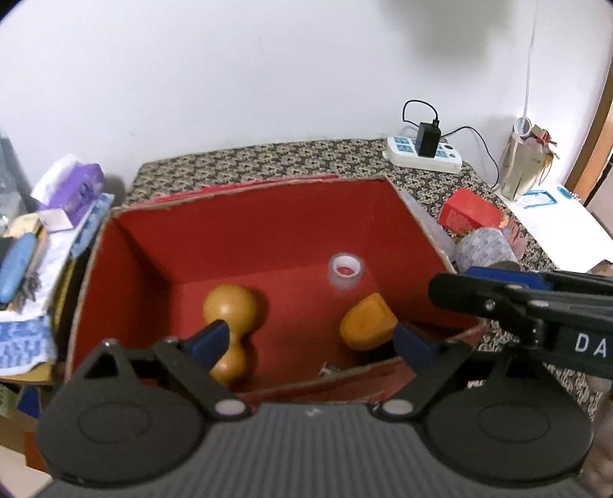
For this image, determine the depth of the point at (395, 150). 0.555 m
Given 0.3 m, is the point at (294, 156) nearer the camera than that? no
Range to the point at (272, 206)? 0.282 m
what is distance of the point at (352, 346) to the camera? 0.278 m
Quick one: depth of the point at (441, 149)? 0.570 m
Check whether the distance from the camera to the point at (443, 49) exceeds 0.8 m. no
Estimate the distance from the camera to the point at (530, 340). 0.073 m
